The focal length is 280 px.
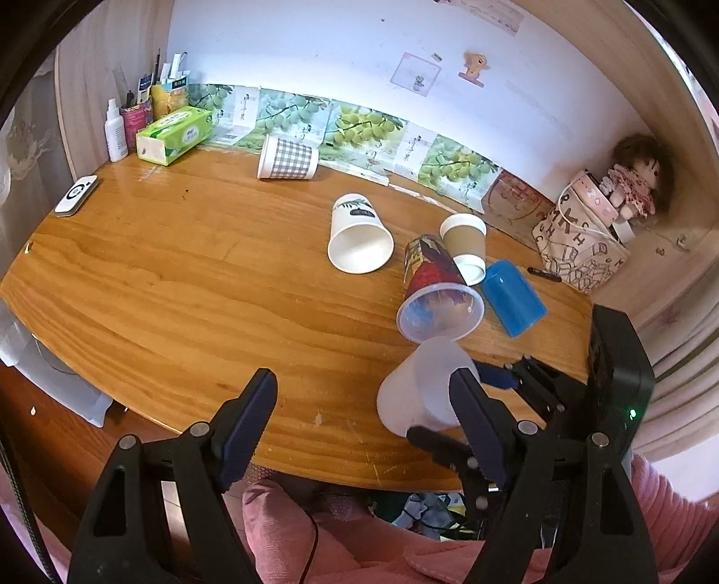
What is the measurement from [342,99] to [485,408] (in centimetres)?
55.4

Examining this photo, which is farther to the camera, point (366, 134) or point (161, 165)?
point (366, 134)

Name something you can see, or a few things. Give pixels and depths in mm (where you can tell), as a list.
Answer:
- remote (76, 202)
- tissue box (173, 134): 322 mm

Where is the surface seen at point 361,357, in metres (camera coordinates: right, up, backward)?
(0.002, -0.060, -0.280)

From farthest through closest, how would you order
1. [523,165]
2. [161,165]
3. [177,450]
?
1. [523,165]
2. [161,165]
3. [177,450]

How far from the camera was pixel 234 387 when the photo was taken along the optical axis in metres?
0.225

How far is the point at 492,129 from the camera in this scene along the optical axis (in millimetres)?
423

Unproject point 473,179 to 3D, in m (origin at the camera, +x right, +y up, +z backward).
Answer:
(0.247, 0.261, -0.525)

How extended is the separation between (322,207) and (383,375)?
0.837ft

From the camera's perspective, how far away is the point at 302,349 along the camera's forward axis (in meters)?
0.266

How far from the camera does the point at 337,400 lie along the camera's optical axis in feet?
0.815

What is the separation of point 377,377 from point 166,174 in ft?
1.493

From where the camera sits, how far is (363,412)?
0.816 ft

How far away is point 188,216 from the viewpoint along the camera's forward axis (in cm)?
31.3

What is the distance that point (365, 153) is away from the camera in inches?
20.63

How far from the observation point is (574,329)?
0.430m

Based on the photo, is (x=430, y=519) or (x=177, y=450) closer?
(x=177, y=450)

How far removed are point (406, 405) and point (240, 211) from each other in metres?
0.320
